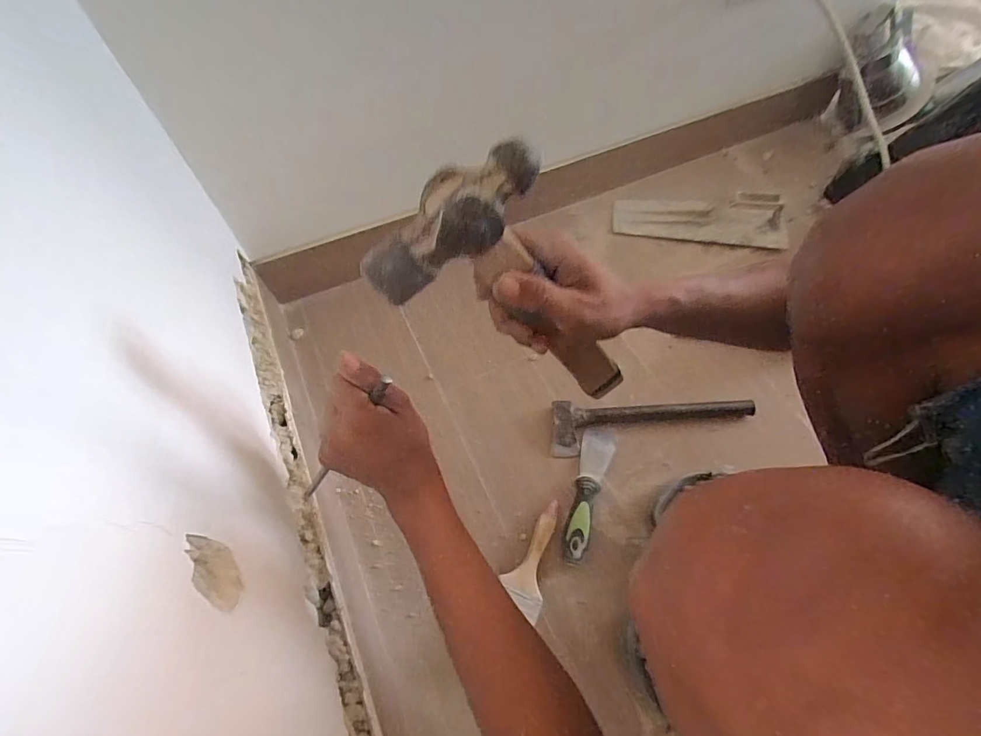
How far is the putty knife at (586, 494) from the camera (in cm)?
57.2
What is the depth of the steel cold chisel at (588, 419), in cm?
61.7
